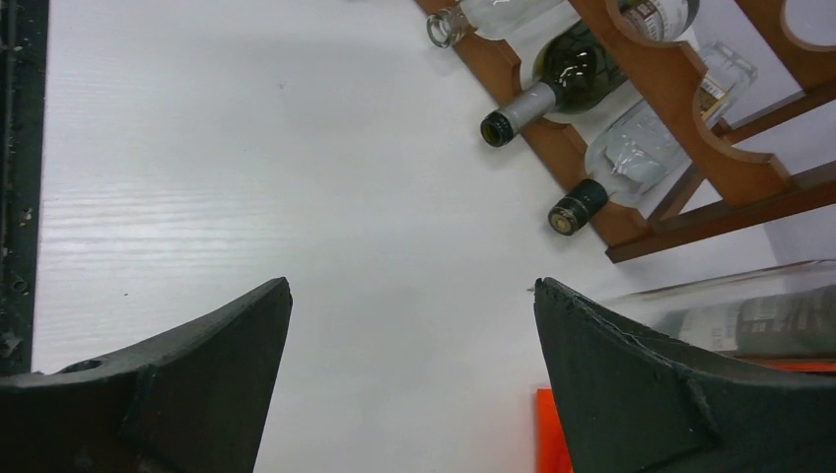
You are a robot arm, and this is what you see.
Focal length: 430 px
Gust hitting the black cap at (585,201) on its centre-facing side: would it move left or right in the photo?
right
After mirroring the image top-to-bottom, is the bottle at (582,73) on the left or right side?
right
